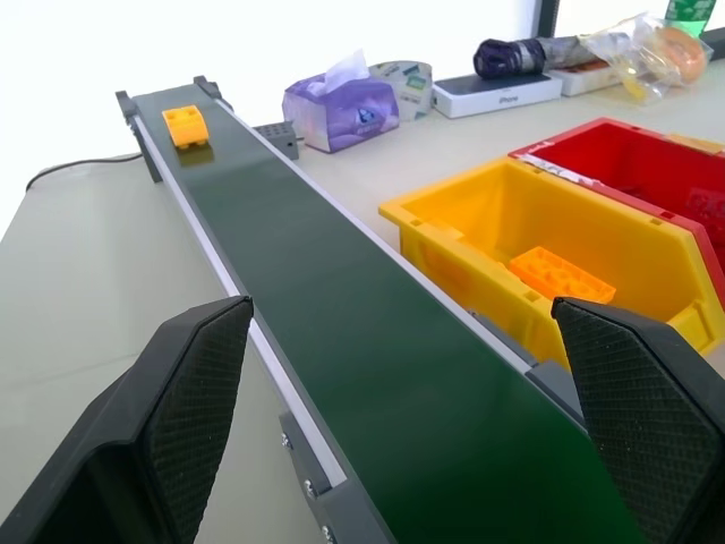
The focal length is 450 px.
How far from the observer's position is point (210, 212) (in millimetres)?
298

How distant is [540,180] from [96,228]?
1.336ft

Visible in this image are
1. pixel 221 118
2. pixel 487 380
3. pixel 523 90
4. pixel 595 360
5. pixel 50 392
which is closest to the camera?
pixel 595 360

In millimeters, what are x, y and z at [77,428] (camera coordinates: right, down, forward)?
(-39, 21, 59)

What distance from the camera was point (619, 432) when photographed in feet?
0.254

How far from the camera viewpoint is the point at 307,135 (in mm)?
550

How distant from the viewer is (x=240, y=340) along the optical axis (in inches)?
3.78

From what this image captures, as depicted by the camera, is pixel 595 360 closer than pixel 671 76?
Yes

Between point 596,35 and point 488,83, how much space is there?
16.7 centimetres

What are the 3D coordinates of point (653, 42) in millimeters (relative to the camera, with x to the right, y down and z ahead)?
(414, -332, 630)

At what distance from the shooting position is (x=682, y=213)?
338mm

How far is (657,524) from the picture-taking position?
0.217 feet

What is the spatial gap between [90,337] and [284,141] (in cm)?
30.7

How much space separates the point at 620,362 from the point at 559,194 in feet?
0.808

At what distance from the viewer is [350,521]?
13.2 cm

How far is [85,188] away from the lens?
0.513 metres

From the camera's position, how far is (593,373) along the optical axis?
0.284 feet

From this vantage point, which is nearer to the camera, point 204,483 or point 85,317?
point 204,483

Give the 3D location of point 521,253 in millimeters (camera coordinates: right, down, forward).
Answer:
(122, -16, 344)

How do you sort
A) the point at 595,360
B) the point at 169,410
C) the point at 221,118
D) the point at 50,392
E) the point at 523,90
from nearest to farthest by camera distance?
the point at 169,410 < the point at 595,360 < the point at 50,392 < the point at 221,118 < the point at 523,90

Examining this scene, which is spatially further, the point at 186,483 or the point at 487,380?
the point at 487,380

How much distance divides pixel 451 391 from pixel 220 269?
14.2cm
